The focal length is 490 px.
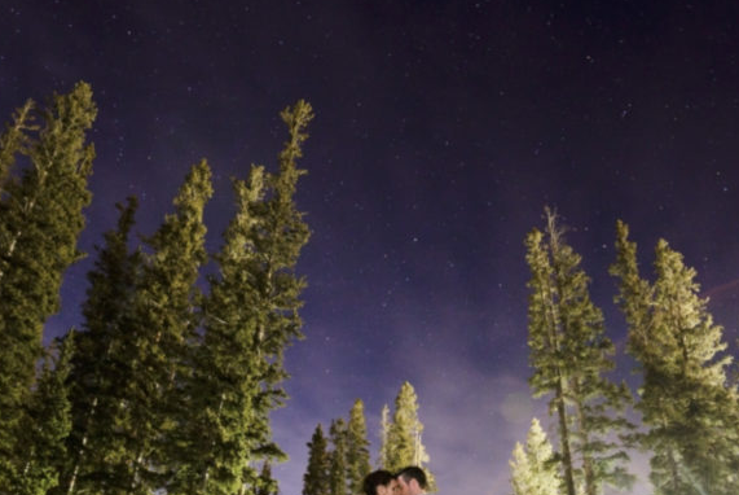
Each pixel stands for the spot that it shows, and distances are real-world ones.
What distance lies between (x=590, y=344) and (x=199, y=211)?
19912 millimetres

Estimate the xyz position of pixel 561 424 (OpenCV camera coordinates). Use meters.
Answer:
(8.52, 7.87, 19.93)

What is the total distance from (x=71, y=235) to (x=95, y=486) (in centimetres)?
1118

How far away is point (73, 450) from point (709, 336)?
29264 millimetres

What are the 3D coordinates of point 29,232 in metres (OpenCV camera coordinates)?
(-12.82, -0.31, 19.88)

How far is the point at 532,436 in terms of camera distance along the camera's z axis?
3485cm

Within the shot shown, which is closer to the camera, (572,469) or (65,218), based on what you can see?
(572,469)

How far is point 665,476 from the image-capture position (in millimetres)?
19587

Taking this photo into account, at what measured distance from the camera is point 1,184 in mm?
20821

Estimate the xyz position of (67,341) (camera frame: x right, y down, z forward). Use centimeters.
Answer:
(-1376, 459, 2323)

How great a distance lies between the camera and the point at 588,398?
2014 centimetres

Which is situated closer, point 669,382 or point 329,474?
point 669,382

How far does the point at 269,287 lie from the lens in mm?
18641

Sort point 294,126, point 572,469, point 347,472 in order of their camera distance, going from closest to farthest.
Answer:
1. point 572,469
2. point 294,126
3. point 347,472

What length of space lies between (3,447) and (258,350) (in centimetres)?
897

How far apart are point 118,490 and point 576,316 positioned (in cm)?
2061

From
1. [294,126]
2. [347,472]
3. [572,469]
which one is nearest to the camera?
[572,469]

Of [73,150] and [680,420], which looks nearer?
[680,420]

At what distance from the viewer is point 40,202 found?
21054mm

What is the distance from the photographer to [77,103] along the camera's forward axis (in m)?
26.0

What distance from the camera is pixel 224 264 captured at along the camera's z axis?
19.9m

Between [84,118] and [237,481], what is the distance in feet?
65.1

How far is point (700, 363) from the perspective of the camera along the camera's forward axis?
2106 cm
